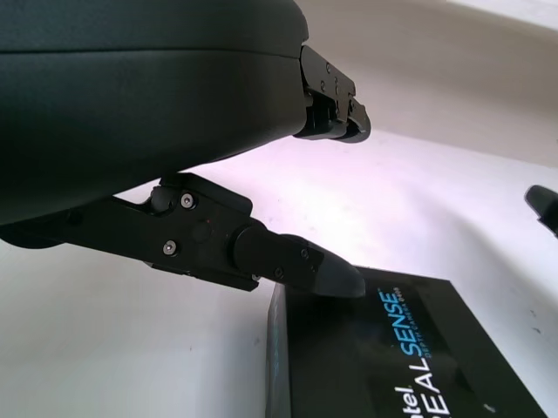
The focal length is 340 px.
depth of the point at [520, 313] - 0.240 m
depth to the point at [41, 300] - 0.156 m
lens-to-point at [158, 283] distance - 0.179 m
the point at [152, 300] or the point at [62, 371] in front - the point at [62, 371]
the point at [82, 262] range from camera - 0.176 m
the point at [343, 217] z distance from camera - 0.277 m
